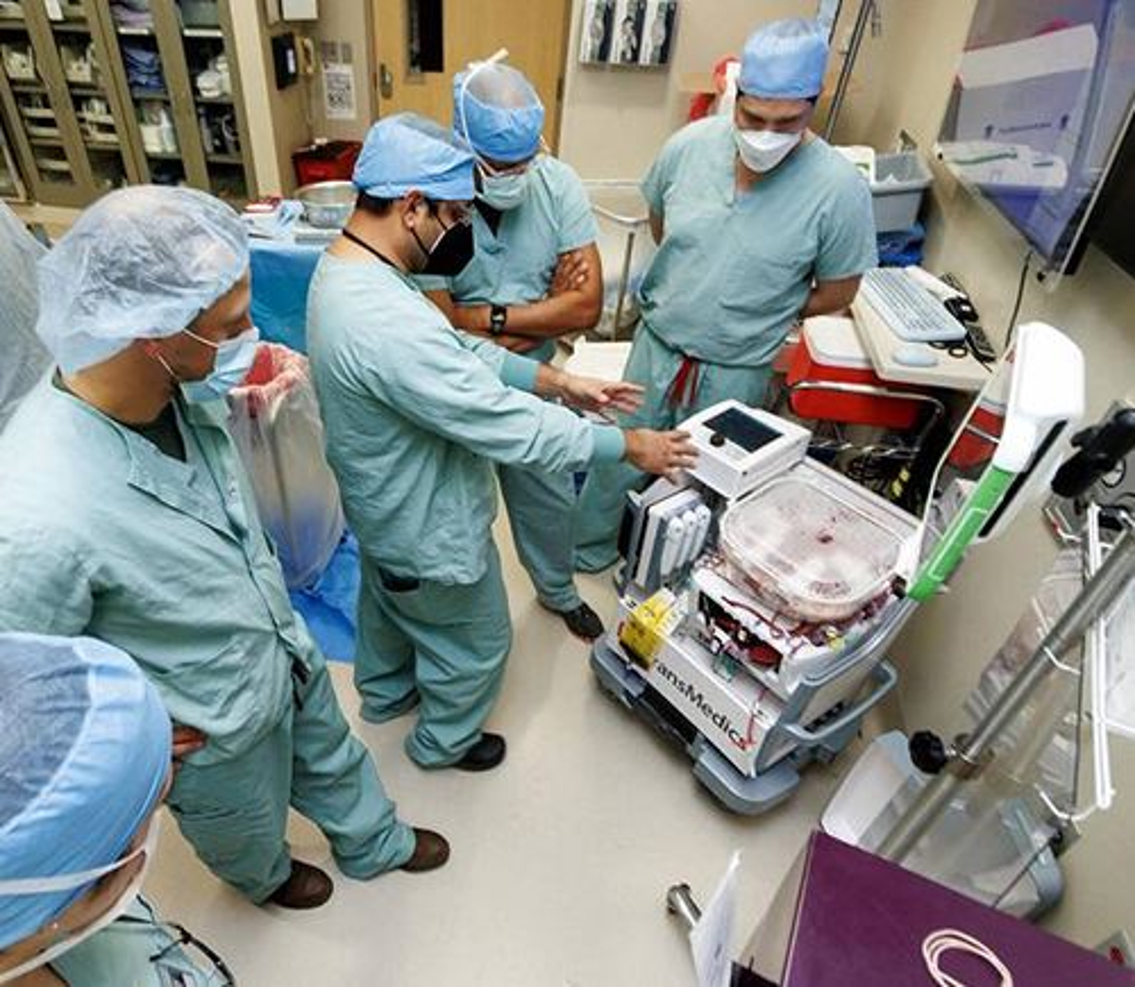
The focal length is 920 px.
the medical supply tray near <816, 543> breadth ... 0.40 meters
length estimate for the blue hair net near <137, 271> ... 0.33 meters
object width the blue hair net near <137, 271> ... 0.22 meters
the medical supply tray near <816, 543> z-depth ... 1.95 meters
